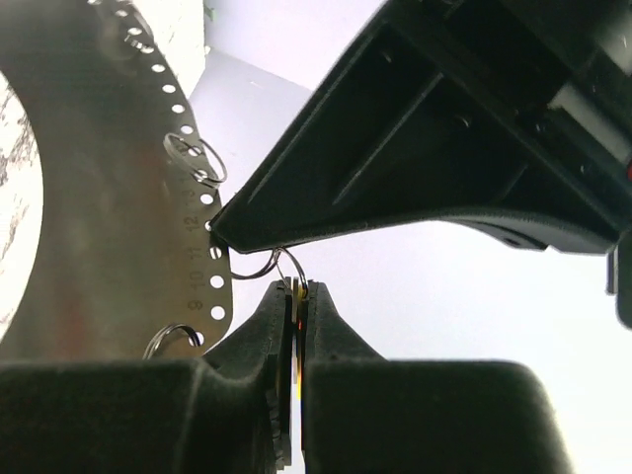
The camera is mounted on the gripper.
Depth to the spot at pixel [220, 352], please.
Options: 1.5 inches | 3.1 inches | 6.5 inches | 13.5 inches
3.1 inches
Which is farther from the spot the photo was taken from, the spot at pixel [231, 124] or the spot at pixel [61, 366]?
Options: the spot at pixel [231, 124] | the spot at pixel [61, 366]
the spot at pixel [231, 124]
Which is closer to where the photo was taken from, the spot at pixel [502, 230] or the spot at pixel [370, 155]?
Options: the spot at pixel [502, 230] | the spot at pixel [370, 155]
the spot at pixel [370, 155]
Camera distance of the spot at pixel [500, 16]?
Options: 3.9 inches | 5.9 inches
3.9 inches
